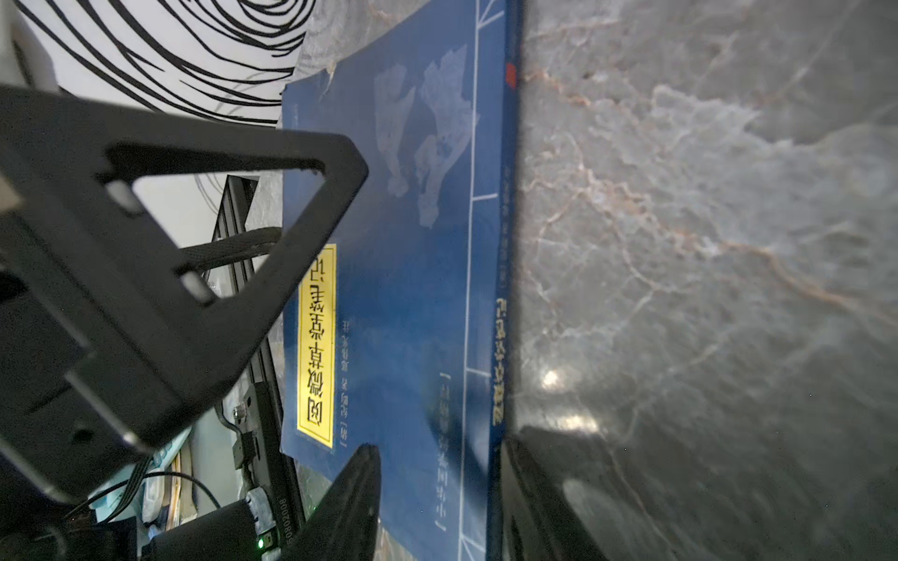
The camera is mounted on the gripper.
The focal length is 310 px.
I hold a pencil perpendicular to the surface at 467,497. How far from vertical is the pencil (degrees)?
5°.
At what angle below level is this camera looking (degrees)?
48°.
